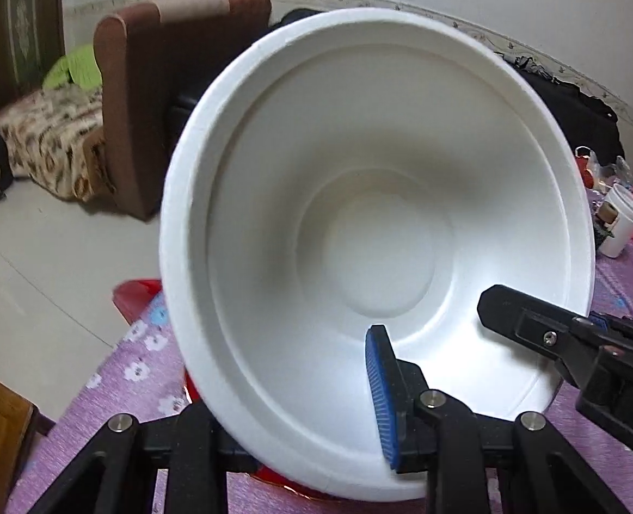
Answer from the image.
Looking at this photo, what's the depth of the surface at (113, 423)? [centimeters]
7 centimeters
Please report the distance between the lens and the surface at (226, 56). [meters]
1.30 meters
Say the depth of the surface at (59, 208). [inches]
54 inches
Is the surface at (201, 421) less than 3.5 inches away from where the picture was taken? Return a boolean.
True
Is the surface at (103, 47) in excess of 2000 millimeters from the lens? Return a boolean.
False
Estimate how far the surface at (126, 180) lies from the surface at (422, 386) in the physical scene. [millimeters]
1455 millimeters
